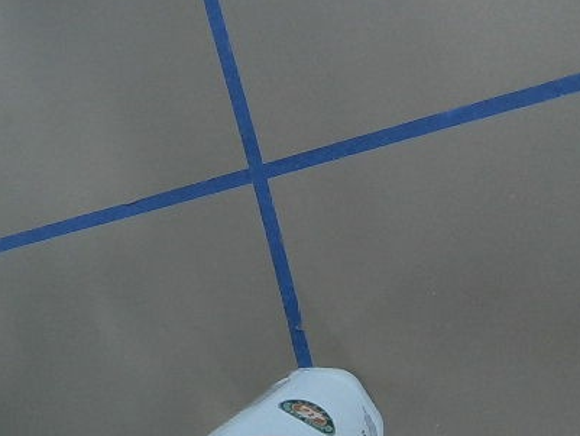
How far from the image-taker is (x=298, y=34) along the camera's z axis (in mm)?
423

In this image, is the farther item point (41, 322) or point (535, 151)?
point (41, 322)

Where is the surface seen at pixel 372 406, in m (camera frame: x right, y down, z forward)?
(0.049, 0.113, 0.402)

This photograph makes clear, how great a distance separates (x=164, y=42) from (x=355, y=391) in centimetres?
25.8

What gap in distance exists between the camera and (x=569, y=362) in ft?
1.28

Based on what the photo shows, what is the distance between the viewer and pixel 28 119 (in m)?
0.48

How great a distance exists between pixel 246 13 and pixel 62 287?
23.2cm

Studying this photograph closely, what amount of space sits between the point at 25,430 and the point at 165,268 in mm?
172

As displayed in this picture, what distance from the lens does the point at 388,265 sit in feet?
1.36

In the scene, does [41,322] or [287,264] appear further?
[41,322]

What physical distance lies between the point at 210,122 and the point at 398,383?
0.21 meters

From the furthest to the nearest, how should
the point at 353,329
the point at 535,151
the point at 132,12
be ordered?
the point at 132,12 → the point at 353,329 → the point at 535,151

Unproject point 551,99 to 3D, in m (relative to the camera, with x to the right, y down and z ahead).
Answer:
(0.148, -0.067, 0.388)

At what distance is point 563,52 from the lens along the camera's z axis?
0.39 m

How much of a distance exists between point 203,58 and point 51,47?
118mm

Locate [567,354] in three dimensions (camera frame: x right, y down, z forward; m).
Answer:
(0.159, 0.078, 0.391)

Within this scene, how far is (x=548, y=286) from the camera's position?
0.39 m

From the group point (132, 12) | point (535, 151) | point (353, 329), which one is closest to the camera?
point (535, 151)

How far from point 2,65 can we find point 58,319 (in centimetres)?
19.1

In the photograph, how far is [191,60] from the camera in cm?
44.3

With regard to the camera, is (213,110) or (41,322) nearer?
(213,110)

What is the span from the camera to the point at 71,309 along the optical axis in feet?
1.55

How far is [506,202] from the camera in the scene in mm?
396
